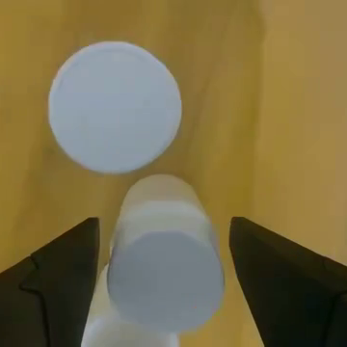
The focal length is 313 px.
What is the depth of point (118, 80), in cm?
8.3
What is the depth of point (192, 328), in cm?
9.5
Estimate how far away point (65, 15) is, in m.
0.150
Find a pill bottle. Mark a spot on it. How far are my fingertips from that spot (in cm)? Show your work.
Where the fingertips would meet: pixel (167, 228), depth ≈ 10.9 cm
Pill bottle: pixel (163, 262), depth ≈ 9.2 cm
Ahead = object depth − fingertip depth = 9.2 − 10.9 = -1.7 cm
Right of the fingertips ≈ -0.3 cm
Down from the fingertips ≈ 0.7 cm
Distance = √(ahead² + right² + down²) = √((-1.7)² + (-0.3)² + 0.7²) = 1.9 cm
